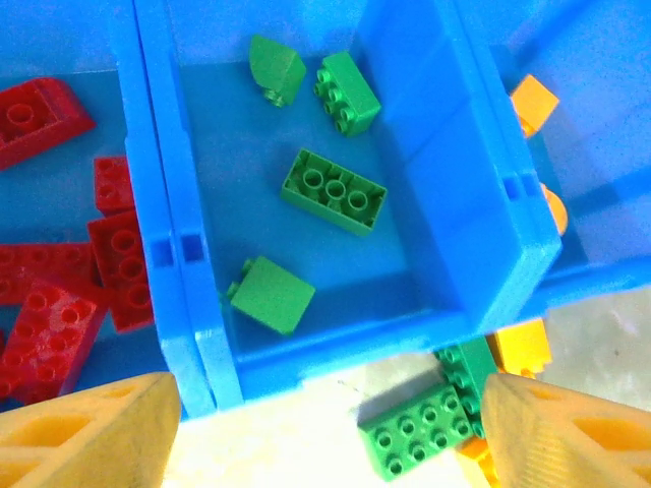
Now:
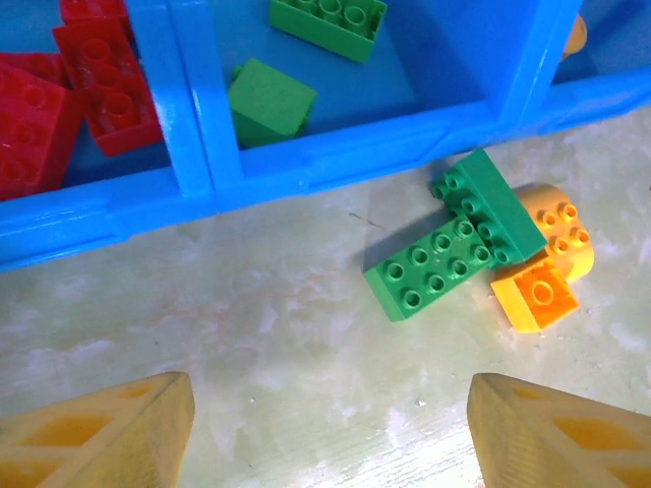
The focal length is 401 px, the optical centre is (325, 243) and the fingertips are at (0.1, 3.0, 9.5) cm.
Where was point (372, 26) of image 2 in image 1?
[372, 211]
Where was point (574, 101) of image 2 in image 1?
[545, 307]
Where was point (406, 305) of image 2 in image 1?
[389, 472]
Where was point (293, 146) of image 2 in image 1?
[290, 357]
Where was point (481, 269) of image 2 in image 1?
[460, 441]
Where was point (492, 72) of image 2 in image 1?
[470, 295]
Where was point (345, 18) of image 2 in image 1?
[348, 203]
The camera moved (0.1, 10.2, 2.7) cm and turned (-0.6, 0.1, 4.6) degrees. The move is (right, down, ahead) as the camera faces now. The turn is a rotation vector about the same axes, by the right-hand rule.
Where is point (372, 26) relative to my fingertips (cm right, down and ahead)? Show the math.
In image 1: (372, 211)
Lens distortion: small
With the camera's turn undone = (372, 211) rotated by (0.6, -0.1, -4.6) degrees = (368, 203)
Disparity in y = 203 - 26 = 177 px
Pixels from centre = 203 - 243 = -40 px
Depth = (focal length * move down - pixels from centre * move ahead) / disparity = (401 * 10.2 - (-40) * 2.7) / 177 = (4090.2 - (-108)) / 177 = 4198.2 / 177 = 23.7 cm
Right of the camera = (x - centre x) * depth / focal length = (372 - 325) * 23.7 / 401 = 2.8 cm
Down from the camera = (y - centre y) * depth / focal length = (26 - 243) * 23.7 / 401 = -12.8 cm
Offset = (right, down, depth) - fingertips = (2.8, -12.8, 23.7) - (0.1, 3.0, 9.5) = (2.7, -15.8, 14.2) cm
If I closed now, would that point be between the fingertips? no
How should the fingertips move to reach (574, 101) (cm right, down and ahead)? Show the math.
In image 1: (545, 307)
Lens distortion: small
With the camera's turn undone = (545, 307) rotated by (0.6, -0.1, -4.6) degrees = (548, 285)
Disparity in y = 285 - 101 = 184 px
Pixels from centre = 285 - 243 = 42 px
Depth = (focal length * move down - pixels from centre * move ahead) / disparity = (401 * 10.2 - 42 * 2.7) / 184 = (4090.2 - 113.4) / 184 = 3976.8 / 184 = 21.6 cm
Right of the camera ~ 13.6 cm
Down from the camera ~ -7.8 cm
Offset = (right, down, depth) - fingertips = (13.6, -7.8, 21.6) - (0.1, 3.0, 9.5) = (13.5, -10.8, 12.1) cm
If I closed now, would that point be between the fingertips? no
